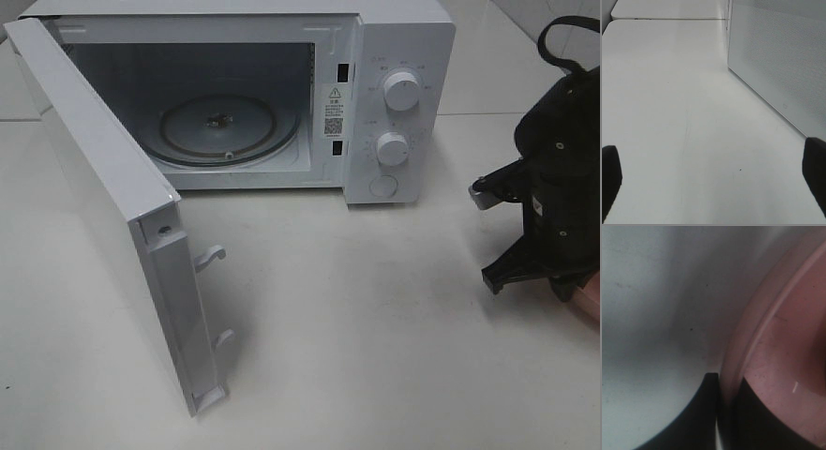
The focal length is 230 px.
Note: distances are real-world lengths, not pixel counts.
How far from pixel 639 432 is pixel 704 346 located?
0.220ft

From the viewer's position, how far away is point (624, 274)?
4.46 inches

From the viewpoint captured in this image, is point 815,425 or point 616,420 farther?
point 815,425

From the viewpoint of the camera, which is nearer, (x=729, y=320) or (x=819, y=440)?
(x=729, y=320)

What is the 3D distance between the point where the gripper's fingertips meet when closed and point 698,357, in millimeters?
31

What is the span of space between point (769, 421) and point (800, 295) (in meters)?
0.072

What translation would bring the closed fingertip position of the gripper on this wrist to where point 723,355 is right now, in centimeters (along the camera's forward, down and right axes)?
(3.0, -1.5, 0.1)

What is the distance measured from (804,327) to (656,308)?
0.083 metres

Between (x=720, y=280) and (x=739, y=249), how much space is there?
0.020 m

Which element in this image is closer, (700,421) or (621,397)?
(700,421)

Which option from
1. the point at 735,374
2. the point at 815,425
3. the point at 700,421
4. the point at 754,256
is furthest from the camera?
the point at 815,425

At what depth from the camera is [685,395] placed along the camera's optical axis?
15.3 cm

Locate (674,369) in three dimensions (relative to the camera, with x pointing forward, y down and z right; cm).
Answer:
(14.3, 1.9, -2.4)

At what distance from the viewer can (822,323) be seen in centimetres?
13.4

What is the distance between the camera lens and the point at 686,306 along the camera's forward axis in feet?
0.427

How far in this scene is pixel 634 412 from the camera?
0.144m

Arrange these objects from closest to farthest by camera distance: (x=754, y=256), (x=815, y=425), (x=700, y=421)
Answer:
(x=700, y=421)
(x=754, y=256)
(x=815, y=425)

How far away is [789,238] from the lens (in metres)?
0.137

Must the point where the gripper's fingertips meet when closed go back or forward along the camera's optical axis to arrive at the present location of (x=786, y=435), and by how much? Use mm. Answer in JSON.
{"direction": "back", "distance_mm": 55}

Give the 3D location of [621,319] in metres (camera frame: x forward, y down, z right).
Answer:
(0.121, -0.009, -0.047)

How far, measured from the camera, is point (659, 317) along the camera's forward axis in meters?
0.127

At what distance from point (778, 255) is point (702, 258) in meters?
0.048

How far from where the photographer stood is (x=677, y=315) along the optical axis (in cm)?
13.0

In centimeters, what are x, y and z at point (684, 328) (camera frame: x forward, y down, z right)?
(13.5, -0.5, -1.7)

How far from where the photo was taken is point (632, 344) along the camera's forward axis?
12.8cm

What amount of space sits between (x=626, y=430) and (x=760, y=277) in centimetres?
12.2

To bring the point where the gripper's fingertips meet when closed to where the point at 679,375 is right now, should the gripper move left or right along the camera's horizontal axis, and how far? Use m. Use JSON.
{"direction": "left", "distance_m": 0.026}
